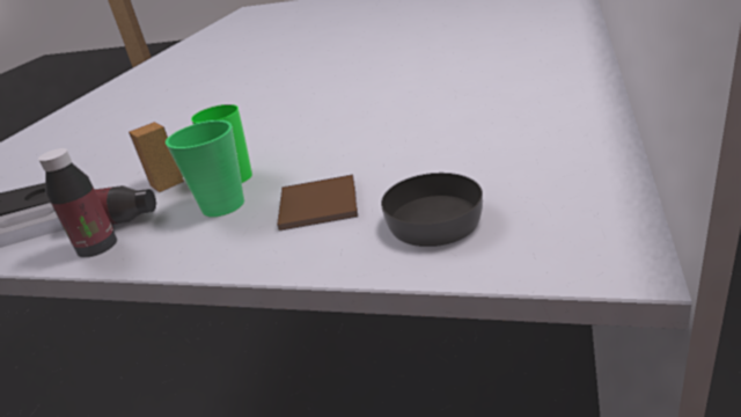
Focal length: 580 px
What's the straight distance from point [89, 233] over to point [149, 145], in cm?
15.7
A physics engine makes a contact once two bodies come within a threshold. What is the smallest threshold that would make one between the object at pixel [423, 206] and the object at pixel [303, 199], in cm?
3.7
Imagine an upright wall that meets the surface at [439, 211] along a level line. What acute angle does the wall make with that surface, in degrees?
90
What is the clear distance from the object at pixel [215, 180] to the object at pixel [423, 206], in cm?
19.3
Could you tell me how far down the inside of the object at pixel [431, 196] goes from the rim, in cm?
2.7
